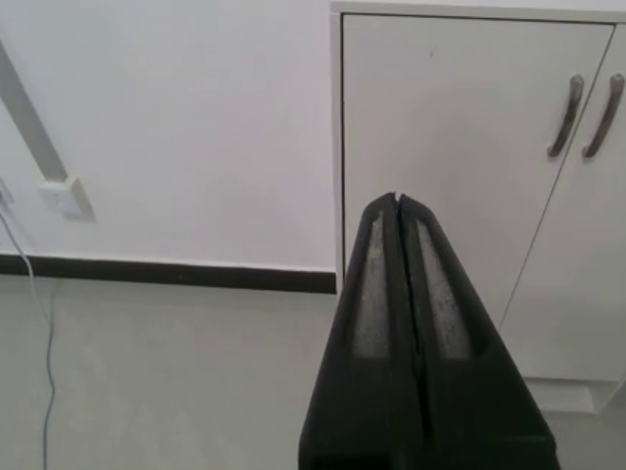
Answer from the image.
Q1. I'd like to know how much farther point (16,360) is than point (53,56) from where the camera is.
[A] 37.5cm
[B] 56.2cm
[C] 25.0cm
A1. C

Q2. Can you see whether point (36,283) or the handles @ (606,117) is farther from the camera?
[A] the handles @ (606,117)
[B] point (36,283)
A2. B

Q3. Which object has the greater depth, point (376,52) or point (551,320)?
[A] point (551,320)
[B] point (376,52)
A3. A

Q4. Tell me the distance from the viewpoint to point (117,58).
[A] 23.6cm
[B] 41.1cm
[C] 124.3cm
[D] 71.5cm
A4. D

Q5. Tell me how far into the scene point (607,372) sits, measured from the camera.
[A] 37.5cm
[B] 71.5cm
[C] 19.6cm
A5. B

